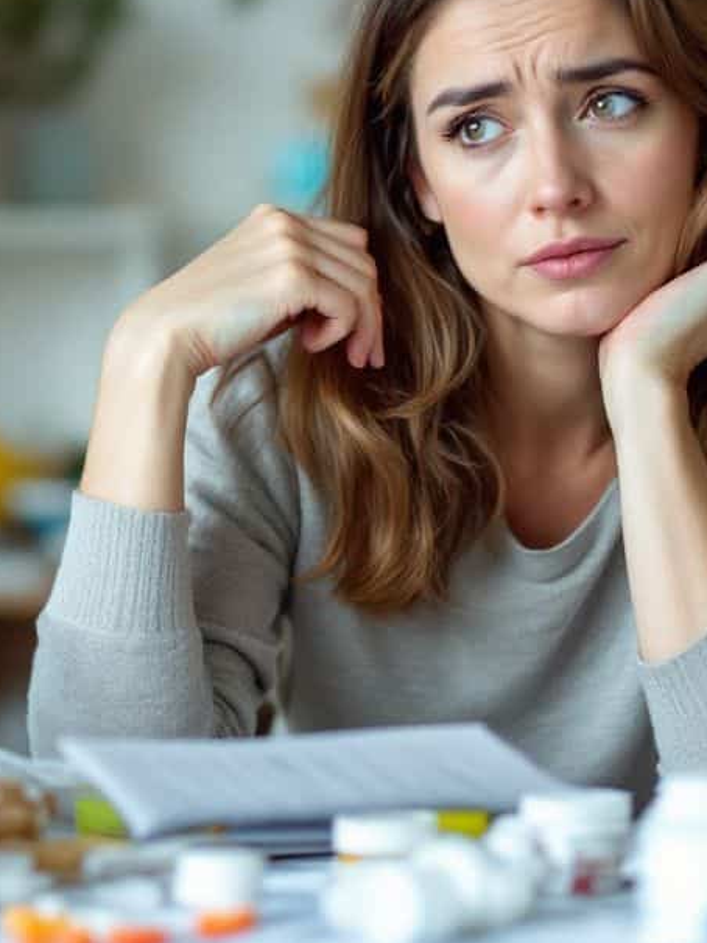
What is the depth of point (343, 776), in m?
1.758
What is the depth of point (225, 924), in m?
1.634
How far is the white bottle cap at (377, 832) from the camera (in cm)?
169.3
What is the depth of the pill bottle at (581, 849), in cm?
168.7
